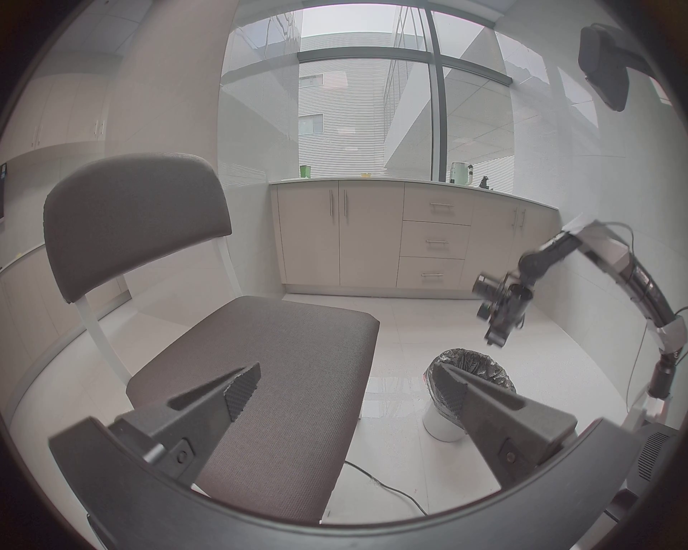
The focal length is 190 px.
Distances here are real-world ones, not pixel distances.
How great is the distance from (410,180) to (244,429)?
1163mm

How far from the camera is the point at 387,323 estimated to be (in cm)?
104.9

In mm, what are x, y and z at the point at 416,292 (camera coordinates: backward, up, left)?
(-1266, -121, -525)

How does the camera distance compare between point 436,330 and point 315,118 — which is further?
point 315,118

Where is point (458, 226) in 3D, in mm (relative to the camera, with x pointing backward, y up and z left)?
(-1003, 295, -709)

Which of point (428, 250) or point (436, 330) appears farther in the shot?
point (428, 250)

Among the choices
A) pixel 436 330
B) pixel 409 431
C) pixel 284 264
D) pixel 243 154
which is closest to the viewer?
pixel 409 431

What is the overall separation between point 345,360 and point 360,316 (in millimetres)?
122

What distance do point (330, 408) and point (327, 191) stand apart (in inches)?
40.95

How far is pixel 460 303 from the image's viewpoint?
1.217 metres

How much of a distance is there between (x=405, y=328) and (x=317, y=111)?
1838 mm

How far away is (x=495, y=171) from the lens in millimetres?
1234

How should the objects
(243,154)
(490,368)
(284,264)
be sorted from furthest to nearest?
(284,264), (243,154), (490,368)

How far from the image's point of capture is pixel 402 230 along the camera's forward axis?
1058mm

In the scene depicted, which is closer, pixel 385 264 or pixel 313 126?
pixel 385 264

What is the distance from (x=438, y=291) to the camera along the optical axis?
1.246m

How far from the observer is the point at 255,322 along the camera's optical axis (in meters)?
0.348

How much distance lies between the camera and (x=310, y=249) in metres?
1.167

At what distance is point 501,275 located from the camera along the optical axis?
3.579ft

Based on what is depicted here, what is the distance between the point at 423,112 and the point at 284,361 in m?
1.906

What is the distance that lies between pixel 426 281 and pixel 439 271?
0.112 m

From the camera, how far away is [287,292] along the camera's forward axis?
1364 mm

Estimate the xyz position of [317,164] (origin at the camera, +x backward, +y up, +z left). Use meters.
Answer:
(-1.445, 0.954, 0.216)
